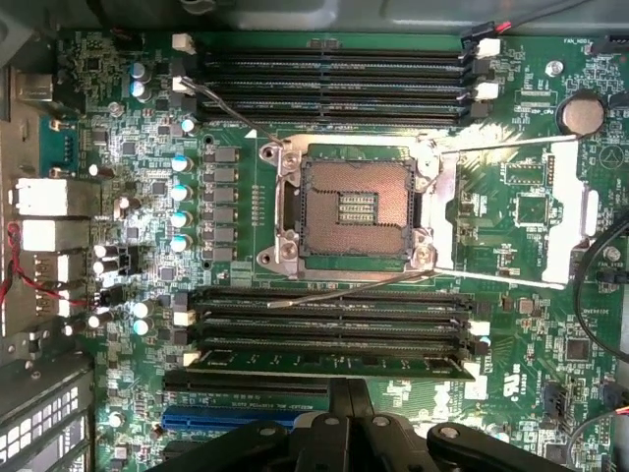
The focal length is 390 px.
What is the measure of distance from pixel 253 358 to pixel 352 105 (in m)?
0.140

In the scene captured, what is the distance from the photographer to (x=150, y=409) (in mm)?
216

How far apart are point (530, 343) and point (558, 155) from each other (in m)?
0.106

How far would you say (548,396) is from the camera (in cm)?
20.7

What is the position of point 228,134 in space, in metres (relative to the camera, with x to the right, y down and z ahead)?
(-0.045, -0.057, 0.206)

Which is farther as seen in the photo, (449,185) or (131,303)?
(131,303)

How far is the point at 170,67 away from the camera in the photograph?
20.4 cm

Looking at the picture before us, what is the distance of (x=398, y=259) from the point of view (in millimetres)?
205

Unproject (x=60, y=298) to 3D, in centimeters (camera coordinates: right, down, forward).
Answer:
(-13.1, 3.0, 19.8)

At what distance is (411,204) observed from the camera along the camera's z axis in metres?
0.203

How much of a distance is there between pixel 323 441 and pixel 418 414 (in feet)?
0.454

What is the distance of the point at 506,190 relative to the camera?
0.667 ft

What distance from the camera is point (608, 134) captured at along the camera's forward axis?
0.653ft

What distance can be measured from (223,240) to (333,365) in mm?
85

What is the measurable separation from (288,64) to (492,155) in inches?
4.62

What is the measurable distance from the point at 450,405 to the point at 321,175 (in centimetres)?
14.3

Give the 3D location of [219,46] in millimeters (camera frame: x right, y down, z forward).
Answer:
(-49, -102, 201)

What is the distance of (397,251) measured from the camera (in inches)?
8.04

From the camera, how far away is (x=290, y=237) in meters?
0.204
